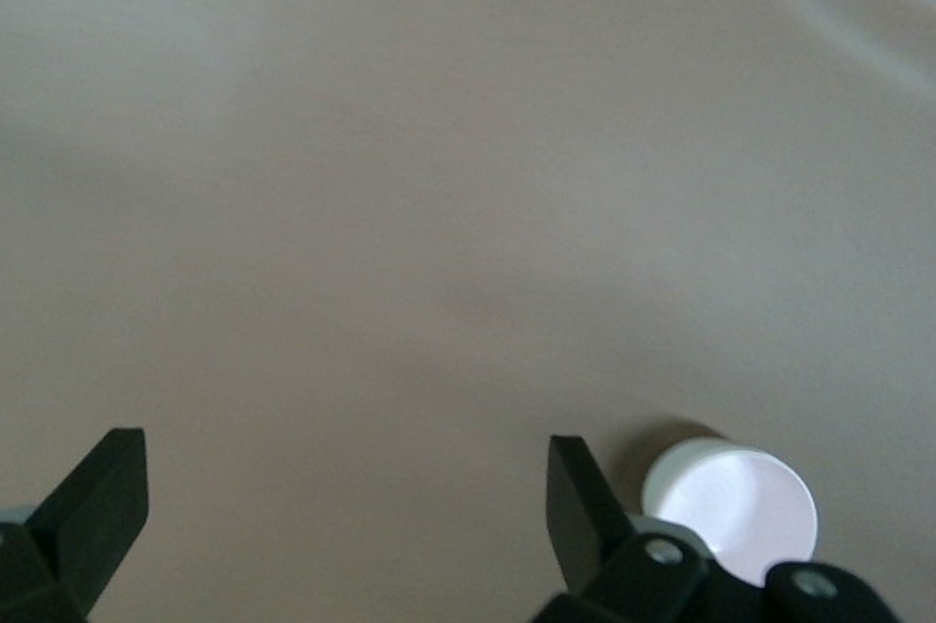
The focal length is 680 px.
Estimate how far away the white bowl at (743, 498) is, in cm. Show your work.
Actual span ≈ 12.7 cm
Edges: (665, 453), (809, 554)
Apparent span = √((809 − 665)² + (554 − 453)²) = 176 px
Distance from the camera = focal length × actual span / apparent span = 680 × 12.7 / 176 = 49.1 cm
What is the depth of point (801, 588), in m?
0.09
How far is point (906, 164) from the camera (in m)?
0.52
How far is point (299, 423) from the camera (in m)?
0.53
